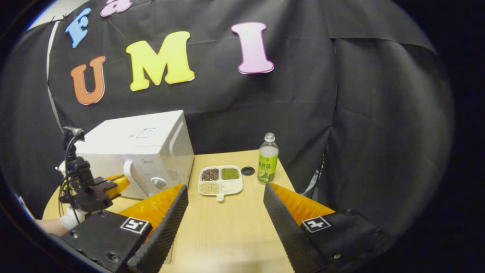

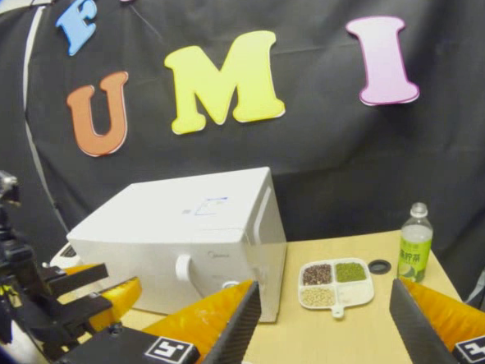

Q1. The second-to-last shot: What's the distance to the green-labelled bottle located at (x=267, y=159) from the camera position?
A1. 43.8 cm

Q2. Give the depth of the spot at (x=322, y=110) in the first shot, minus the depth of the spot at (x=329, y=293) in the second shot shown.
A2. 26.2 cm

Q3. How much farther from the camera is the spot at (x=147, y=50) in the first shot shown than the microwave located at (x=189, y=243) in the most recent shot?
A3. 15.8 cm

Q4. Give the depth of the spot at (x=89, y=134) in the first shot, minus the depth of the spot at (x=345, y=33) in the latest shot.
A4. -18.9 cm

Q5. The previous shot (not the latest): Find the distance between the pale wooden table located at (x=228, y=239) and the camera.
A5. 31.8 cm

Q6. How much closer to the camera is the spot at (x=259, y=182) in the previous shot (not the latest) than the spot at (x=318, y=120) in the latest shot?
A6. 15.8 cm

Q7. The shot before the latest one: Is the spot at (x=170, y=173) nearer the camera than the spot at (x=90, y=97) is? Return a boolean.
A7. true

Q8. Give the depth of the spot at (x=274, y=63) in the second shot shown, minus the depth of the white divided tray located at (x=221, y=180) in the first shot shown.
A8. 13.9 cm

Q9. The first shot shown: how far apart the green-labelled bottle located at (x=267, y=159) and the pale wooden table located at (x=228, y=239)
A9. 28.2 cm

